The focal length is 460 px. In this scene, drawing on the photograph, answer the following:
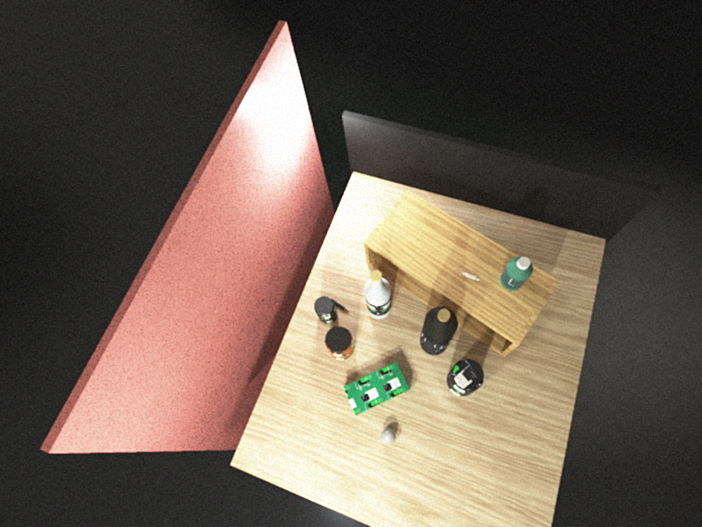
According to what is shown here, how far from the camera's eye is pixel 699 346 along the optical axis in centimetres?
200.1

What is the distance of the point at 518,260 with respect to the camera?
1196 mm

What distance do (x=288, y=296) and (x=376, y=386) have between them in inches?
24.81

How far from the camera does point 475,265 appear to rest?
132.3cm

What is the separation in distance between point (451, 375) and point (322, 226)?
0.97 metres

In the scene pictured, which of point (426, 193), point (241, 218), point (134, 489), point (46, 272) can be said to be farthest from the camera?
point (46, 272)

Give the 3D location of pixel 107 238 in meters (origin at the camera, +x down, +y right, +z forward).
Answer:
(-0.136, -1.320, 2.468)

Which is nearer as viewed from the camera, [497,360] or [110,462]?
[497,360]

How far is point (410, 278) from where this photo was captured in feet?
4.90

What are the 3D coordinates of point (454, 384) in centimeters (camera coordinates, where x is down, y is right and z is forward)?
(33.4, 28.5, 125.9)

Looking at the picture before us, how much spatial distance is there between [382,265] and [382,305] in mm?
223

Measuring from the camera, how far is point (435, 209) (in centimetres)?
140.2

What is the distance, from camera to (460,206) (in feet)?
5.22

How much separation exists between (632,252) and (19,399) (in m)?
3.02

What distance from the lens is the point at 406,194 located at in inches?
56.27

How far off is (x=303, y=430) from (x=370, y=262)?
1.862 ft

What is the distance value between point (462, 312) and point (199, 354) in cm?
79.5

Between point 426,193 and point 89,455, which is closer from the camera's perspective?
point 426,193

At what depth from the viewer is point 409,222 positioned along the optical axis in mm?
1393

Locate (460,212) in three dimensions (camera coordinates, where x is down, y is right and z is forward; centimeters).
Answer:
(-17.5, 38.0, 158.2)

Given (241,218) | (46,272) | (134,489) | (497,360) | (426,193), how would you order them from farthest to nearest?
(46,272) > (134,489) > (426,193) > (497,360) > (241,218)

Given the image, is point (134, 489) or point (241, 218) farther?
point (134, 489)

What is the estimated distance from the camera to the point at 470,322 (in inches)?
56.01
